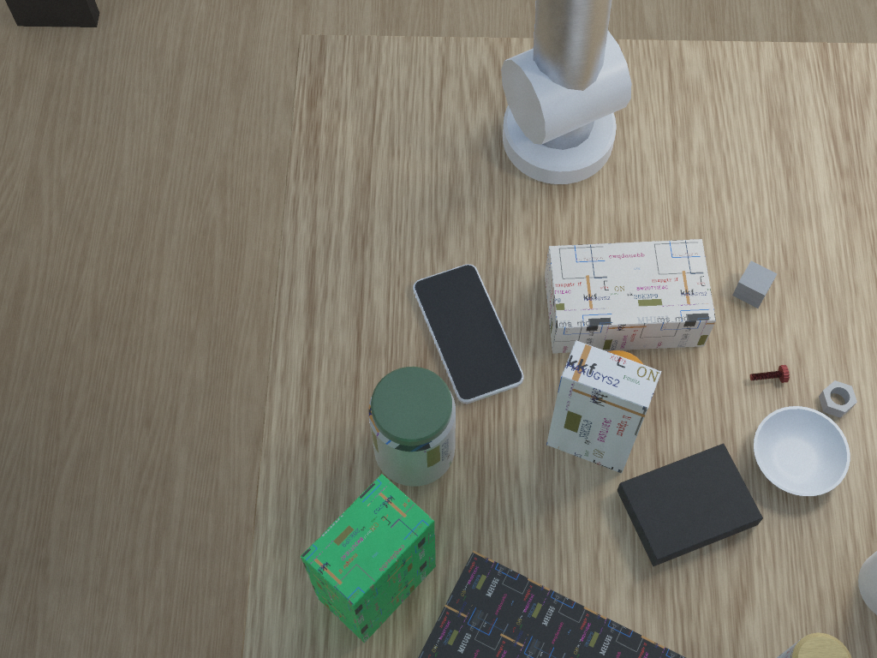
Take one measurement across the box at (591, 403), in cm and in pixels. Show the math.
Actual span ≈ 8.4 cm
Edge pixels: (557, 391), (642, 422)
Span in the image = √((642 − 557)² + (422 − 391)²) = 90 px
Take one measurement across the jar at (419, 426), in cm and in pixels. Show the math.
Actual span ≈ 8.2 cm
Edge pixels: (370, 426), (455, 426)
Span in the image = 455 − 370 = 85 px
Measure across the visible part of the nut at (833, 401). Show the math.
Actual span ≈ 4.1 cm
Edge pixels: (823, 411), (851, 386)
Span in the image = √((851 − 823)² + (411 − 386)²) = 38 px
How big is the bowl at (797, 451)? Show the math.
Actual span ≈ 9.6 cm
Edge pixels: (754, 451), (849, 451)
Span in the image = 849 − 754 = 95 px
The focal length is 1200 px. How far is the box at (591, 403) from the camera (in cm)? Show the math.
Distance from the camera = focal length × actual span / span in the image = 1200 × 8.4 / 90 = 112.0 cm
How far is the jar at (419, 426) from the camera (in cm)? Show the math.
Distance from the camera = focal length × actual span / span in the image = 1200 × 8.2 / 85 = 115.8 cm
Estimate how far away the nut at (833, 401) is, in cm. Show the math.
Distance from the camera = focal length × actual span / span in the image = 1200 × 4.1 / 38 = 129.5 cm
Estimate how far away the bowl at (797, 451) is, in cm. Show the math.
Distance from the camera = focal length × actual span / span in the image = 1200 × 9.6 / 95 = 121.3 cm
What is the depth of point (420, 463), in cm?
118.5
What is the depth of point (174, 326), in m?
2.12
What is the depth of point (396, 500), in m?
1.08
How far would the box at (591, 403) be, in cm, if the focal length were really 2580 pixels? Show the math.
Distance from the camera = focal length × actual span / span in the image = 2580 × 8.4 / 90 = 240.8 cm
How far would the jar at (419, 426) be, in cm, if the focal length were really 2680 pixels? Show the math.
Distance from the camera = focal length × actual span / span in the image = 2680 × 8.2 / 85 = 258.5 cm
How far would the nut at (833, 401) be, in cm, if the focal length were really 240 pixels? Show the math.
Distance from the camera = focal length × actual span / span in the image = 240 × 4.1 / 38 = 25.9 cm
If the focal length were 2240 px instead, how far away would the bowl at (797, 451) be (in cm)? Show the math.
Distance from the camera = focal length × actual span / span in the image = 2240 × 9.6 / 95 = 226.4 cm
